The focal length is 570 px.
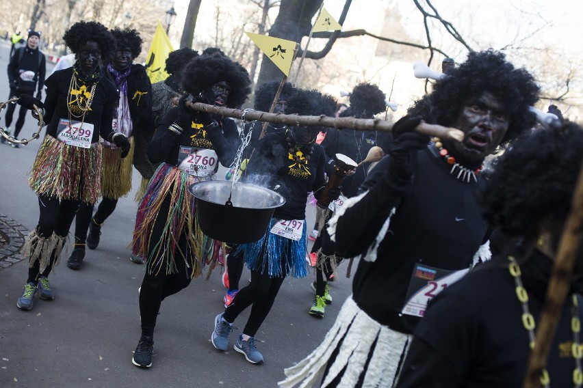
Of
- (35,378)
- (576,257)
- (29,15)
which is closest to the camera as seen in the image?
(576,257)

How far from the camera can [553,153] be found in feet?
4.78

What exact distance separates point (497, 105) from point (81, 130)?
11.0 feet

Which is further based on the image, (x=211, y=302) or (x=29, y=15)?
(x=29, y=15)

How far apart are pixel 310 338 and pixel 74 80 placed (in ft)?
9.71

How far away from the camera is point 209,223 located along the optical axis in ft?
10.4

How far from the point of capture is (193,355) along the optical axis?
4246 millimetres

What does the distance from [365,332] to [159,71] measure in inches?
272

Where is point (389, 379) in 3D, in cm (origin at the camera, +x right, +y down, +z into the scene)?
(37, 71, 220)

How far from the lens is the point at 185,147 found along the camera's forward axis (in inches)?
158

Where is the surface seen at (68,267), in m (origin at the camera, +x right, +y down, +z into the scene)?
(-2.10, 0.69, 5.42)

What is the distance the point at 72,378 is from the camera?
3572 mm

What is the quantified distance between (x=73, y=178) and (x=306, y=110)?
78.4 inches

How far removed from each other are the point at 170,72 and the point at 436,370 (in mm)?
5571

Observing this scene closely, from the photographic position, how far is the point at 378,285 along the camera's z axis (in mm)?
2232

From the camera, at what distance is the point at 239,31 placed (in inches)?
918

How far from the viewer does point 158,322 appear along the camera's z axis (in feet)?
15.4

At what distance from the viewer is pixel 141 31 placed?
33.0 metres

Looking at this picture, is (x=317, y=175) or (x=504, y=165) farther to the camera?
(x=317, y=175)

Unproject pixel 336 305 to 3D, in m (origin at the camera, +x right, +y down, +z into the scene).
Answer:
(0.49, 1.22, 6.25)

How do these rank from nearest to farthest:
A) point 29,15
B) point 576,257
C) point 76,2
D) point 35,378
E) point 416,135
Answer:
point 576,257, point 416,135, point 35,378, point 76,2, point 29,15

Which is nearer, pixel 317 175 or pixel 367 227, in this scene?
pixel 367 227

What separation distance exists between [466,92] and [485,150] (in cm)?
26
